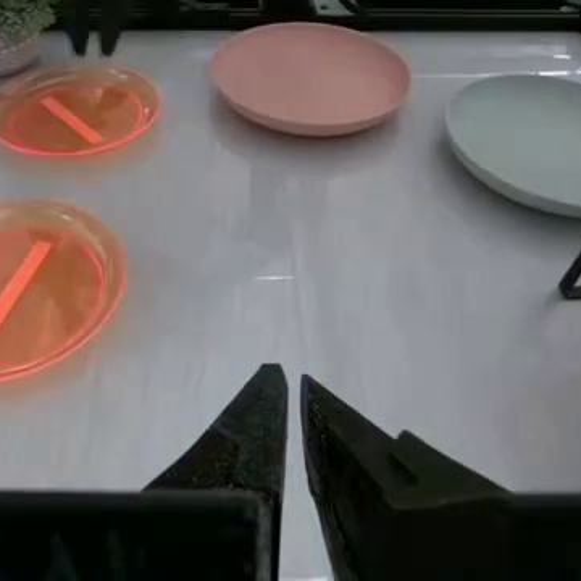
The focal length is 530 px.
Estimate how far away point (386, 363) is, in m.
0.33
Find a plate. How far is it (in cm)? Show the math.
Location: (307, 75)
Endpoints: (212, 79), (409, 79)
Size in pixels = 409 − 212 = 197 px
Real size ≈ 18.9 cm
Distance from the camera = focal length × real size / size in pixels = 530 × 18.9 / 197 = 50.8 cm
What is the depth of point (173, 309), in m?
0.35
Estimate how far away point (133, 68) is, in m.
0.56
